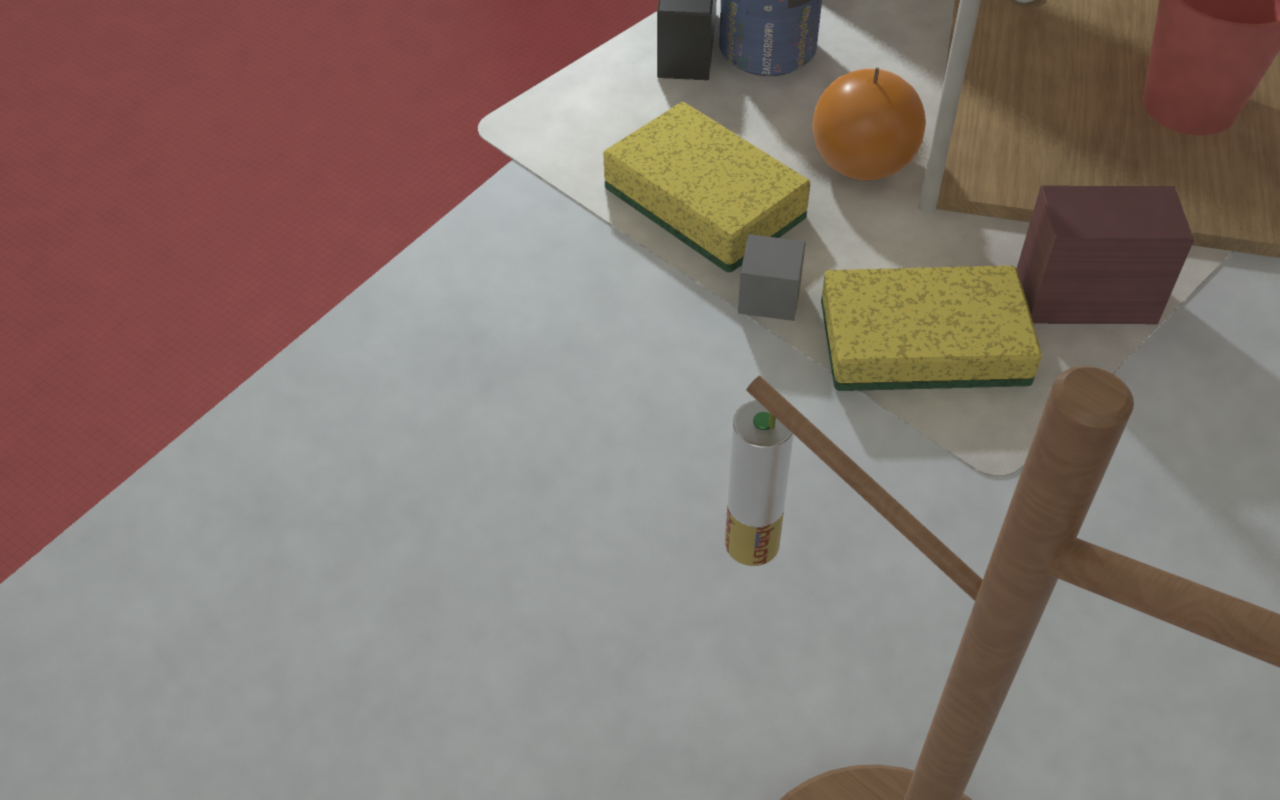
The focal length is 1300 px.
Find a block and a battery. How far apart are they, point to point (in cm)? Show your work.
Block: at (1103, 254), depth ≈ 71.8 cm
Battery: at (756, 485), depth ≈ 39.5 cm
Gap across the image ≈ 24.4 cm
Depth gap = 71.8 - 39.5 = 32.3 cm
Straight-line distance = sqrt(gap across the image^2 + depth gap^2) = sqrt(24.4^2 + 32.3^2) = 40.5 cm
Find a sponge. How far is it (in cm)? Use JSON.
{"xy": [705, 184], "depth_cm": 79.8}
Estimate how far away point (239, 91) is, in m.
2.340
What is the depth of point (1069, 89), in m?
0.885
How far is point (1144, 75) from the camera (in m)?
0.894
